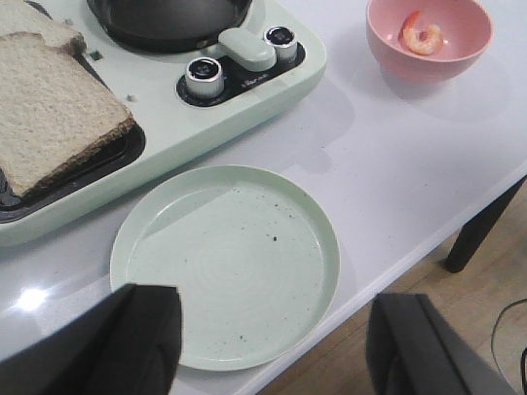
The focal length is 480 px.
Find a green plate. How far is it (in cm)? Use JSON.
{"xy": [226, 264], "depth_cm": 40.2}
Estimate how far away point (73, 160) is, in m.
0.376
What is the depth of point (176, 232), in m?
0.415
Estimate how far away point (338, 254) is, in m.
0.397
